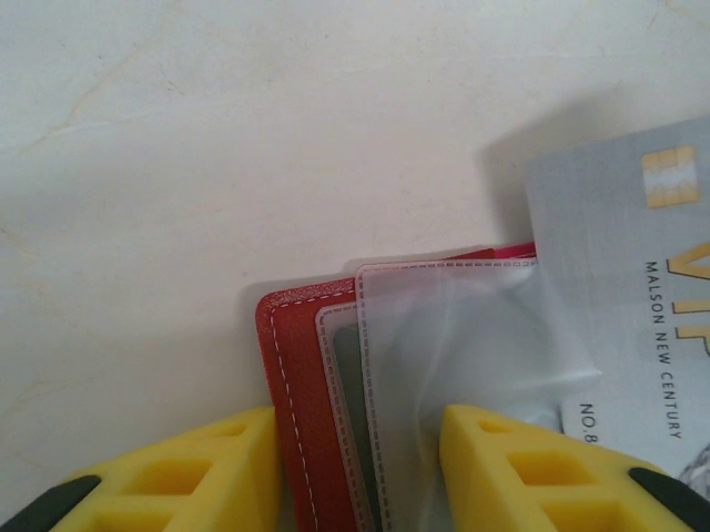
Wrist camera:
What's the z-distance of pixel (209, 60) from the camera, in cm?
It's about 10.0 cm away.
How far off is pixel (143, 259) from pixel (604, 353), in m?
Around 0.101 m.
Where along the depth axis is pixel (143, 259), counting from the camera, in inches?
Estimated at 3.6 in.
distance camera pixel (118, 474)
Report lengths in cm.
Close to 6.4 cm.
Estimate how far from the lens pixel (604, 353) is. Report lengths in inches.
3.7 in or so.
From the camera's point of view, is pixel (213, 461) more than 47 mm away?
Yes
